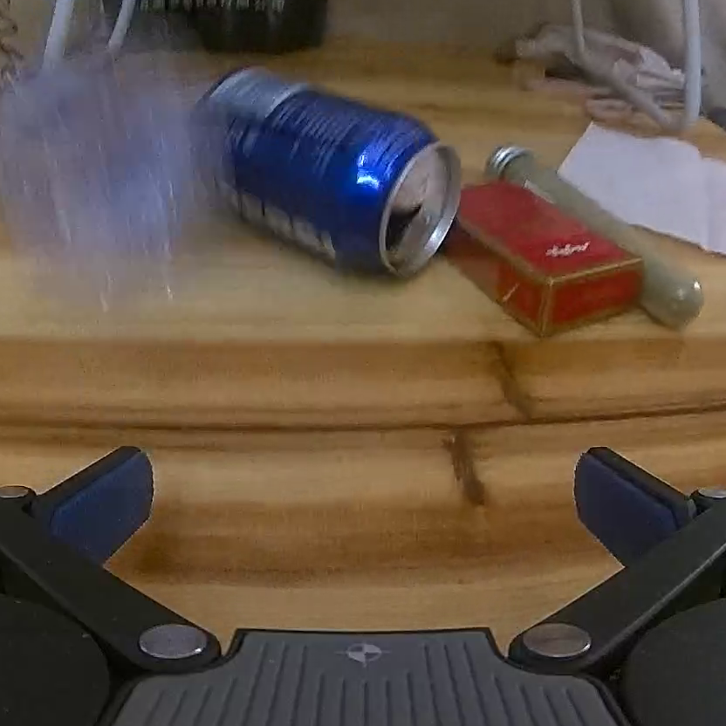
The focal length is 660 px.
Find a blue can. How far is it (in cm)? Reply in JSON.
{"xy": [333, 182], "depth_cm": 22.6}
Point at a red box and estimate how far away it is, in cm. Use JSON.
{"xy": [547, 265], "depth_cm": 22.9}
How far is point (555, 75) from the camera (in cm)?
58.7
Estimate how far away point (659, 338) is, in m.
0.236
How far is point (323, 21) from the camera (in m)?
0.589
